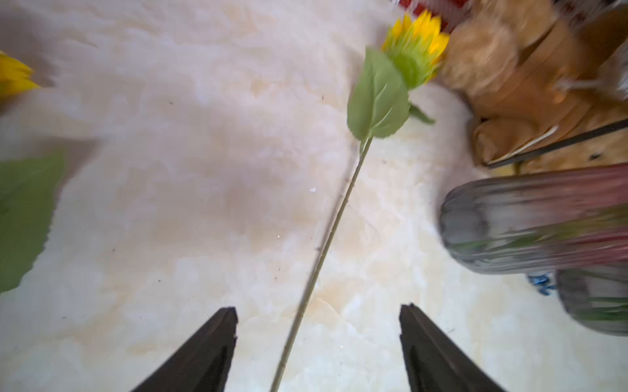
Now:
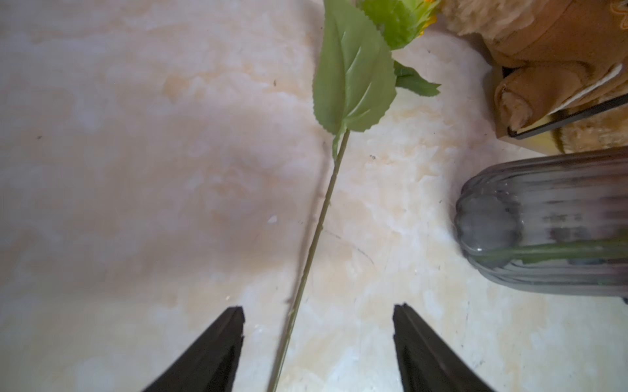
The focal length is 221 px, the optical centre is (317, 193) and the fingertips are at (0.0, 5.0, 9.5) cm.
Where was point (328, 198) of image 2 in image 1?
[353, 182]
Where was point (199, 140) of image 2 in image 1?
[270, 126]
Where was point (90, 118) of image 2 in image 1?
[203, 97]
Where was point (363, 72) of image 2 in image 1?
[386, 100]
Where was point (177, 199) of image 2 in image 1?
[252, 162]
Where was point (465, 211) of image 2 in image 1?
[448, 210]
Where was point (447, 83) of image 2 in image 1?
[440, 121]
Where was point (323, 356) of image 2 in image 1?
[339, 295]
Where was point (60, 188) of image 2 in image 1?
[180, 139]
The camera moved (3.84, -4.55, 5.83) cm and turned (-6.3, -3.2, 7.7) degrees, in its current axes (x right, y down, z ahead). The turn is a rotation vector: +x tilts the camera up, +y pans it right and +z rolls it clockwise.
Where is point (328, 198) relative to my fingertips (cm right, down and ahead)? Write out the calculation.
Same point in image 1: (353, 182)
Lens distortion: small
Without the rotation = (353, 182) rotated by (6.3, 3.2, -7.7) degrees = (363, 152)
Disparity in y = 152 - 198 = -46 px
Pixels from centre = 152 - 193 = -41 px
Depth = (focal length * move down - pixels from centre * move ahead) / disparity = (221 * (-4.55) - (-41) * 5.83) / (-46) = (-1005.55 - (-239.03)) / (-46) = -766.52 / (-46) = 16.7 cm
Right of the camera = (x - centre x) * depth / focal length = (328 - 317) * 16.7 / 221 = 0.8 cm
Down from the camera = (y - centre y) * depth / focal length = (198 - 193) * 16.7 / 221 = 0.4 cm
Offset = (right, down, depth) - fingertips = (0.8, 0.4, 16.7) - (0.0, 5.0, 9.5) = (0.8, -4.6, 7.2) cm
Between the fingers? no
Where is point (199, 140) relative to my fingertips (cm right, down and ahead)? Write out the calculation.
Same point in image 1: (270, 126)
Lens distortion: small
Without the rotation = (270, 126) rotated by (6.3, 3.2, -7.7) degrees = (271, 106)
Disparity in x = 271 - 199 = 72 px
Pixels from centre = 271 - 317 = -46 px
Depth = (focal length * move right - pixels from centre * move ahead) / disparity = (221 * 3.84 - (-46) * 5.83) / 72 = (848.64 - (-268.18)) / 72 = 1116.82 / 72 = 15.5 cm
Right of the camera ≈ -8.2 cm
Down from the camera ≈ -3.5 cm
Offset = (right, down, depth) - fingertips = (-8.2, -3.5, 15.5) - (0.0, 5.0, 9.5) = (-8.2, -8.5, 6.0) cm
Between the fingers? no
